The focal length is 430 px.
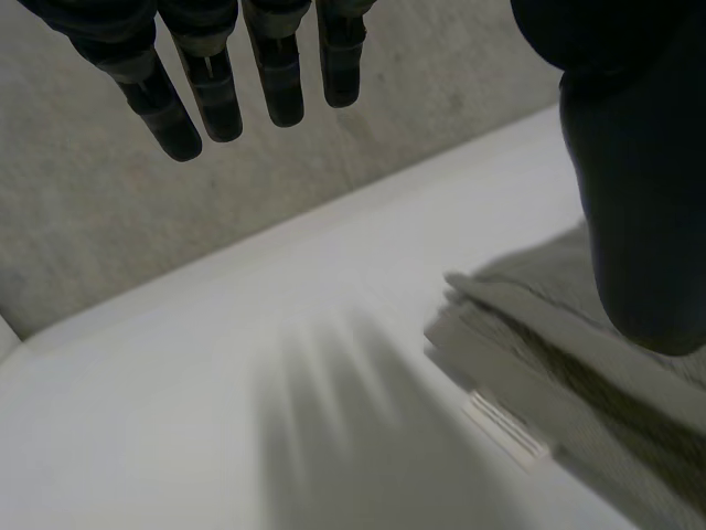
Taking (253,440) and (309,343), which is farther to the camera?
(309,343)

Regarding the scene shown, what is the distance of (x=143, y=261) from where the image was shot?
0.667m

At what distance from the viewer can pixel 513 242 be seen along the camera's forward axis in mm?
430

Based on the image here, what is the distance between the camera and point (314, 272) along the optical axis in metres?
0.511

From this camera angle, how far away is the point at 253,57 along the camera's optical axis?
62.3 centimetres

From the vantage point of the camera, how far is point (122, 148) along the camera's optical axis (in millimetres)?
615

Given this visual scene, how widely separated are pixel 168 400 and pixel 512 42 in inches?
28.86

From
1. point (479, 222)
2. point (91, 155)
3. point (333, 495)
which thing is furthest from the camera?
point (91, 155)

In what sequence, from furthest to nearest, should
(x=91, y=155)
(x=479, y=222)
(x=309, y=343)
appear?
(x=91, y=155)
(x=479, y=222)
(x=309, y=343)

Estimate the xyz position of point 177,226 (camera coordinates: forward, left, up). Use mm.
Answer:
(665, 272, 64)

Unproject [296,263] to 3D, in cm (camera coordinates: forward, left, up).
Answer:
(54.9, 7.3, 0.7)

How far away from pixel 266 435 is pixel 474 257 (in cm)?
25.4

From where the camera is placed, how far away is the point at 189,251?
2.227ft

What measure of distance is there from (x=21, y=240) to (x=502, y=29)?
2.644 ft

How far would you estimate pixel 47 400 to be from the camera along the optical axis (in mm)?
431

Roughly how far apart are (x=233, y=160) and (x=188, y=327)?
0.287m

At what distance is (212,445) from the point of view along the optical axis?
316 millimetres

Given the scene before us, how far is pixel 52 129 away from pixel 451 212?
21.60 inches

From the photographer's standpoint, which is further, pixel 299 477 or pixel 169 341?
pixel 169 341

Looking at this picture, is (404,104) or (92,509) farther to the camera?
(404,104)

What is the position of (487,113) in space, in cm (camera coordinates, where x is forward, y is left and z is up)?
(73.9, -22.8, 26.7)

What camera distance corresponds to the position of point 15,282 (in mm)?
629

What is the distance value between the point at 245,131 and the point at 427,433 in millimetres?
531
